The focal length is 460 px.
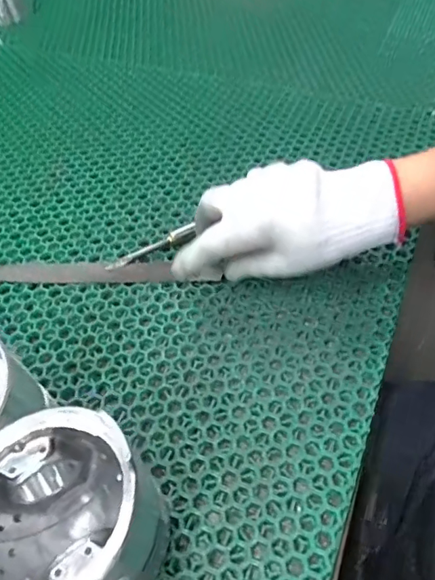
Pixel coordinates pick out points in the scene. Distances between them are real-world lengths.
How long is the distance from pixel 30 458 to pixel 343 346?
0.686 ft

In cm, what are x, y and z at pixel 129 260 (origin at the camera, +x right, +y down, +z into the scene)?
(-7.1, -2.3, 38.6)

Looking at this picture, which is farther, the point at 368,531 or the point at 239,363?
the point at 368,531

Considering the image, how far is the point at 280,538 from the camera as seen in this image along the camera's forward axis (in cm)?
25.6

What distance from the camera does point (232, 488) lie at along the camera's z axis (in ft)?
0.906

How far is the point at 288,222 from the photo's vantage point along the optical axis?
321 millimetres

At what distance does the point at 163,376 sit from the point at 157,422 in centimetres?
3.3

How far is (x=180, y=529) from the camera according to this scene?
0.265 m

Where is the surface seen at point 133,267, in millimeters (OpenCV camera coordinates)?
(-67, -17, 384)

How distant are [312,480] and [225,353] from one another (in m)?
0.106

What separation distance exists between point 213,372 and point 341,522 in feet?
0.412

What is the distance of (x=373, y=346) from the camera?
323 mm

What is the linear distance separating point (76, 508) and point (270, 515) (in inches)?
4.28

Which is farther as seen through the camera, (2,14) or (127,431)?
(2,14)

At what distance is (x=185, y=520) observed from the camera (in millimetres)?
268

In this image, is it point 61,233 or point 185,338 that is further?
point 61,233

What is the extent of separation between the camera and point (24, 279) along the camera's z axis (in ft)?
1.288

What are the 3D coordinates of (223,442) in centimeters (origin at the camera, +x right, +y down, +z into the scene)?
(0.5, 9.8, 29.4)

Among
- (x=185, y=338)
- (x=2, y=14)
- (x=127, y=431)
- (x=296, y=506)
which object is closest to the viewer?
(x=296, y=506)

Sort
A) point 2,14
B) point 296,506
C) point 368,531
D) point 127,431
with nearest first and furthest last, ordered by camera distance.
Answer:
1. point 296,506
2. point 127,431
3. point 368,531
4. point 2,14

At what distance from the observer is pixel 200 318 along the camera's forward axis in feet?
1.161

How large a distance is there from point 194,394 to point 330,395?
0.093m

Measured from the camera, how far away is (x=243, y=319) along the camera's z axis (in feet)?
1.149
